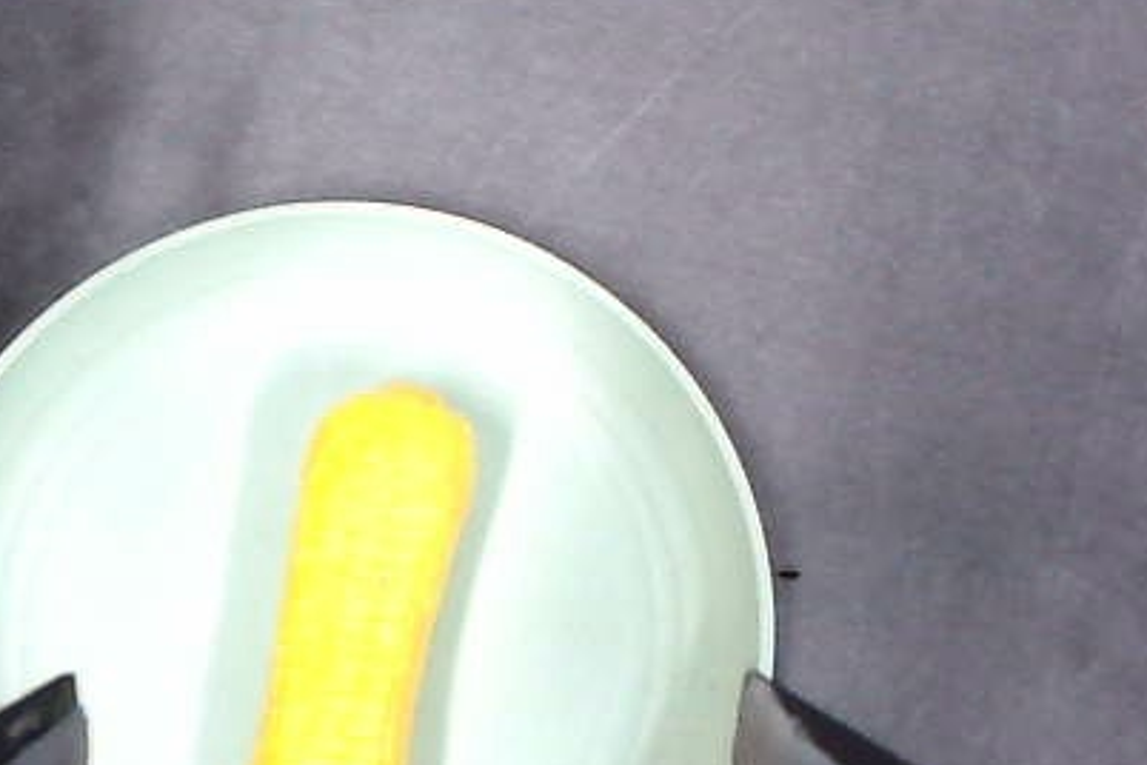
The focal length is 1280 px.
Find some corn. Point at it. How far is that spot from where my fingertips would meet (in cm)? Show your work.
Where the fingertips would meet: pixel (412, 706), depth ~ 13.4 cm
Corn: pixel (349, 666), depth ~ 27.5 cm
Ahead = object depth - fingertip depth = 27.5 - 13.4 = 14.1 cm
Right of the fingertips ~ -1.4 cm
Down from the fingertips ~ 1.9 cm
Total distance = sqrt(ahead**2 + right**2 + down**2) = sqrt(14.1**2 + (-1.4)**2 + 1.9**2) = 14.3 cm
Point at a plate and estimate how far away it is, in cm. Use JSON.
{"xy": [620, 518], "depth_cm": 31.9}
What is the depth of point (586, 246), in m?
0.347
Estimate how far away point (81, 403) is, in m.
0.323
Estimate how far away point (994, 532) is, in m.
0.322
